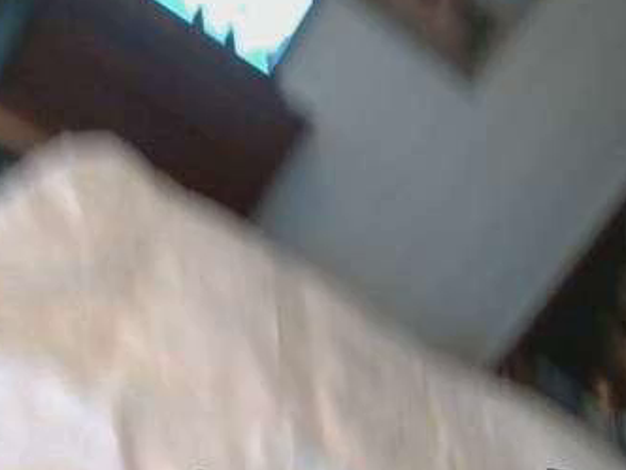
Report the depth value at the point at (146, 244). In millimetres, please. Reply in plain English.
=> The estimated depth of the point at (146, 244) from the camera is 1236 mm.
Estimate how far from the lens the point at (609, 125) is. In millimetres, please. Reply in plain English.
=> Along the camera's viewing axis, the point at (609, 125) is 3795 mm out.
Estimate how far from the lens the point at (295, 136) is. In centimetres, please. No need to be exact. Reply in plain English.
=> The range from the camera to the point at (295, 136) is 319 cm.
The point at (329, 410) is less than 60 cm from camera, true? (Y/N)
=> N
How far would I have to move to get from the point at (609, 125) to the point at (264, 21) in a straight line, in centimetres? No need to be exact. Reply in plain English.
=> From the point at (609, 125) to the point at (264, 21) it is 180 cm.
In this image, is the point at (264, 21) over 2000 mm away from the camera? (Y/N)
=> Y
